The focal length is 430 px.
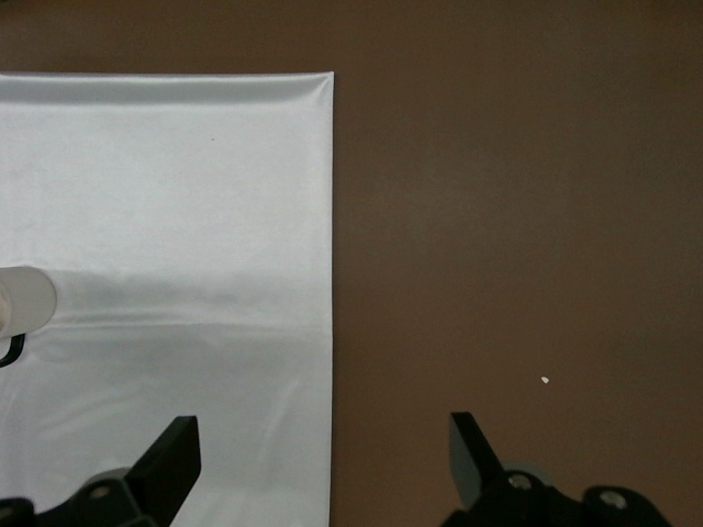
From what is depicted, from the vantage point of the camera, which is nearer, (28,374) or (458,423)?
(458,423)

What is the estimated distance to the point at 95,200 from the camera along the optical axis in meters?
0.561

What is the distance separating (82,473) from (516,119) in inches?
30.07

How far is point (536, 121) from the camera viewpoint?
1.822 feet

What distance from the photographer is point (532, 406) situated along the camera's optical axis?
0.582m

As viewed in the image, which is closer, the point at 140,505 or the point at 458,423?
the point at 140,505

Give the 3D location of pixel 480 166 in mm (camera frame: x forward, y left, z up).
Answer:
(559, -166, 131)

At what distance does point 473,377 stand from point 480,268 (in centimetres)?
14.9

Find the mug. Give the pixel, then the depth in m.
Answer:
[25, 299], 0.509 m

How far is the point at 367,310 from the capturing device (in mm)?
573

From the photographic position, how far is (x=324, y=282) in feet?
1.867

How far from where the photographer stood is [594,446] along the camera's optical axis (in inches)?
23.06

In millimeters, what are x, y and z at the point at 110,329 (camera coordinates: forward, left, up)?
(573, 331, -88)

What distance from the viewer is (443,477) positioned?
59.0 centimetres

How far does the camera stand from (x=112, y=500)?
0.325ft

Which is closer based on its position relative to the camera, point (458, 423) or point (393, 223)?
point (458, 423)

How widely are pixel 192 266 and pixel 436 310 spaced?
332mm

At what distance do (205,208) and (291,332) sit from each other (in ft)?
0.659
